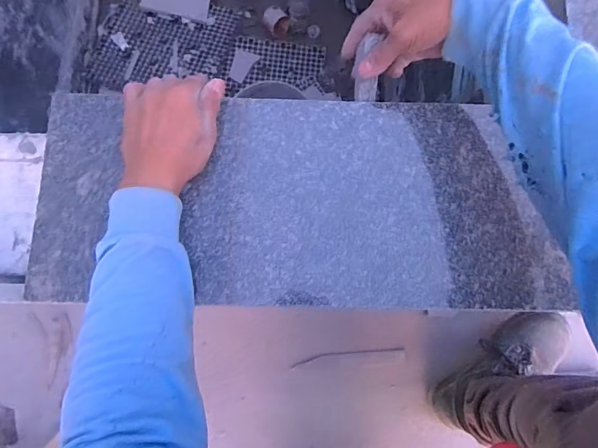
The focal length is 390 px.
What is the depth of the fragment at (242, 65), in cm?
160.4
